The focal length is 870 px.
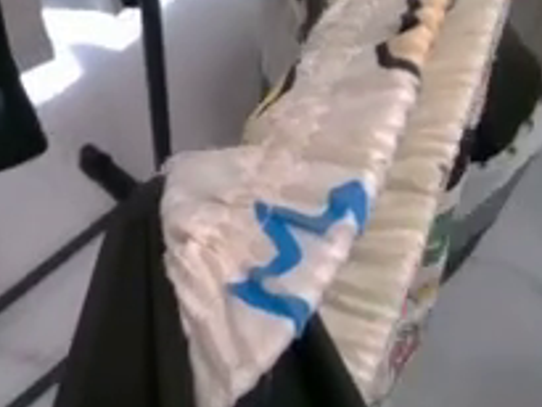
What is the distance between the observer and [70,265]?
1184 mm

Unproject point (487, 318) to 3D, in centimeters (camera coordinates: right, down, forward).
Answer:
(27.9, 15.4, 120.4)

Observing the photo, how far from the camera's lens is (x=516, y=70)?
3.674 ft

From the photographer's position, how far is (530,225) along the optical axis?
1315 mm

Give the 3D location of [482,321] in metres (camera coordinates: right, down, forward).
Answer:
(0.272, 0.158, 1.200)

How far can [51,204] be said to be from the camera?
123.3cm

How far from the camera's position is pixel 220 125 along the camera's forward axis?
1.37 metres

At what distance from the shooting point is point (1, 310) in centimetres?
112.9

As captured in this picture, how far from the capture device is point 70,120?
1321 mm

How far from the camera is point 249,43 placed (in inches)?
58.16

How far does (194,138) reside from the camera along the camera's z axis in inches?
52.79
